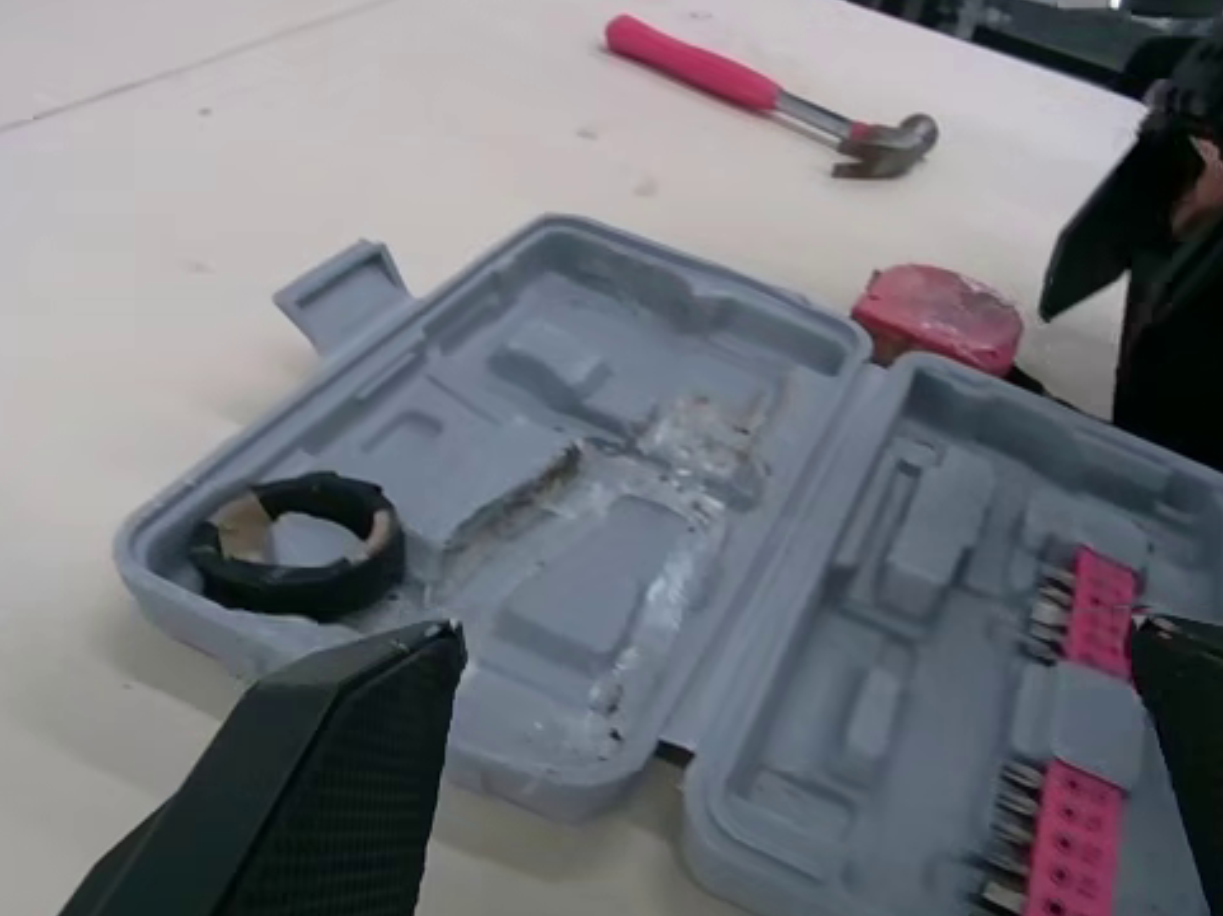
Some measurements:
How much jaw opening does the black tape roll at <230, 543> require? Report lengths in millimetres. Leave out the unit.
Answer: 44
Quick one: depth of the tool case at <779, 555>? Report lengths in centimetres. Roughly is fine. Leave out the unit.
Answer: 24
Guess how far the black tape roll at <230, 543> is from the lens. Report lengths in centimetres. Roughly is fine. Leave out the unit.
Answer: 22
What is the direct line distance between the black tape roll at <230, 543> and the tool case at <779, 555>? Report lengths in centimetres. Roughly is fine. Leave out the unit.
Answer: 12
